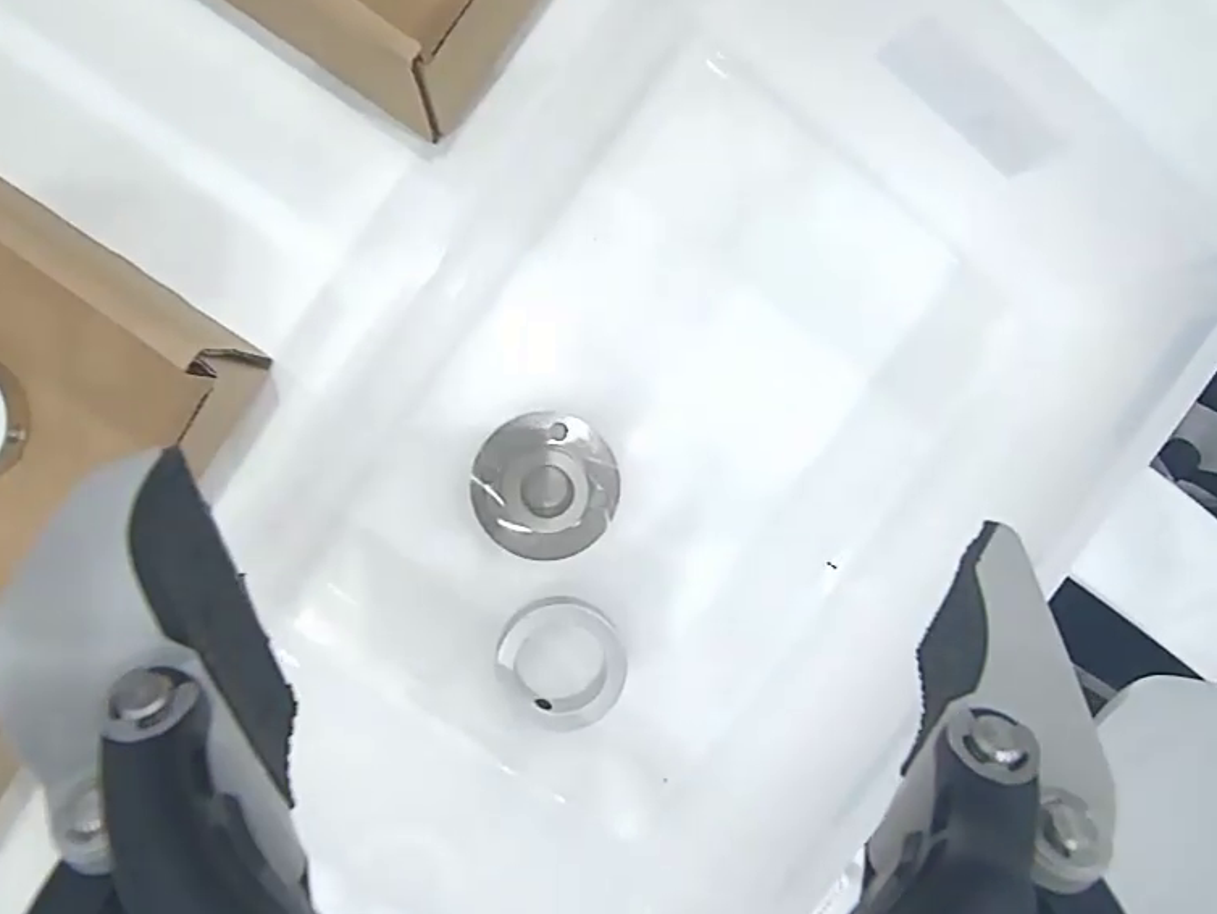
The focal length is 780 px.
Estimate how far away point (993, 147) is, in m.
0.298
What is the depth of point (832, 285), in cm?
30.0
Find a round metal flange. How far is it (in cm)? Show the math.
Pixel: (543, 490)
Edges: (470, 486), (618, 486)
Apparent size = 618 − 470 = 148 px
Physical size ≈ 5.5 cm
Depth = focal length × physical size ÷ apparent size = 780 × 5.5 ÷ 148 = 29.0 cm
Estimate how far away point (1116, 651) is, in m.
0.696
